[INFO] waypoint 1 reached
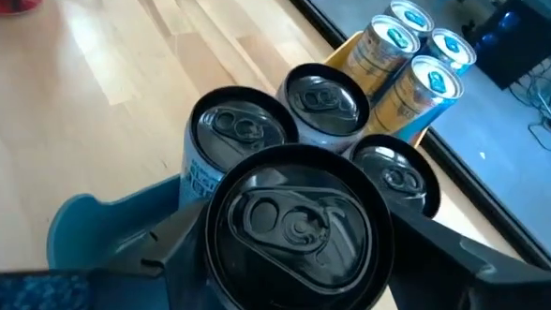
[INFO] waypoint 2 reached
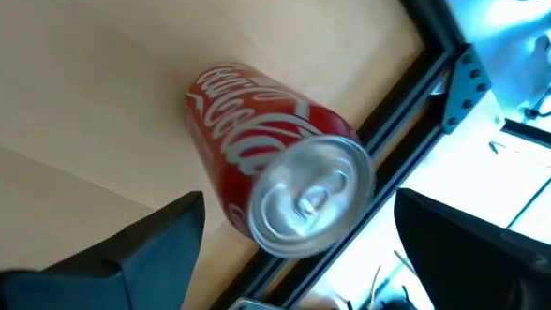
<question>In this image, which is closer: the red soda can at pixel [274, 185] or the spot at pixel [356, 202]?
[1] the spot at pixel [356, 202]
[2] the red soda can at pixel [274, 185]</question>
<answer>2</answer>
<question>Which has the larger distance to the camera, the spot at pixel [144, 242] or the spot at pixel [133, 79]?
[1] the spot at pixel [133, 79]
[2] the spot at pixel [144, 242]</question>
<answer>1</answer>
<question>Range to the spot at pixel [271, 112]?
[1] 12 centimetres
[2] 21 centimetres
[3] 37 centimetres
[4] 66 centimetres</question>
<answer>1</answer>
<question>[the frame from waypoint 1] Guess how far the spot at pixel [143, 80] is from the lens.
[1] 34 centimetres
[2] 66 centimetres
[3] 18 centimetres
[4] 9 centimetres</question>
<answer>1</answer>
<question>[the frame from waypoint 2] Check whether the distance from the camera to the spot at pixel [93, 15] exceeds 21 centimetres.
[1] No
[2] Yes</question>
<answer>1</answer>
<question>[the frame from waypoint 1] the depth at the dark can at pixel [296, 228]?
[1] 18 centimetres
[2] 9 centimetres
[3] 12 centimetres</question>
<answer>2</answer>
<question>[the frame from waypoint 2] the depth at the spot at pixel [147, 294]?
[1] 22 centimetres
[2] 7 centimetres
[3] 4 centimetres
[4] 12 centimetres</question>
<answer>2</answer>
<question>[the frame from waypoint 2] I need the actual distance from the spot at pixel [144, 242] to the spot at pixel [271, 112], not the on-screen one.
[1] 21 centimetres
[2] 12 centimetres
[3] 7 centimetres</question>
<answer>3</answer>
